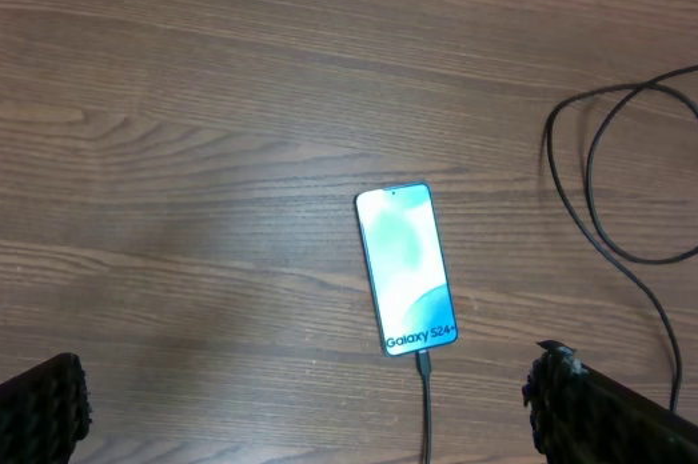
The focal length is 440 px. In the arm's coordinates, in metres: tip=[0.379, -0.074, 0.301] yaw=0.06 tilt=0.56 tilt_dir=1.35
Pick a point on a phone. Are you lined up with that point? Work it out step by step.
Phone: at (411, 296)
Where the gripper would land: (236, 286)
Offset right in the picture: about 0.165 m
Offset up in the picture: about -0.010 m
Picture right, in the arm's axes = (cos(yaw), sin(yaw)) = (cos(0.06), sin(0.06)) = (0.998, 0.060)
Picture up, in the arm's axes = (-sin(yaw), cos(yaw)) = (-0.060, 0.998)
Move = offset right * picture right + offset up * picture up = 0.165 * (0.998, 0.060) + (-0.010) * (-0.060, 0.998) = (0.165, 0.000) m
Goal = tip + move = (0.379, -0.074) + (0.165, 0.000) = (0.544, -0.074) m
Distance to move = sqrt(0.165^2 + 0.000^2) = 0.165 m
Lined up (within 0.02 m)? 0.165 >= 0.02, so no
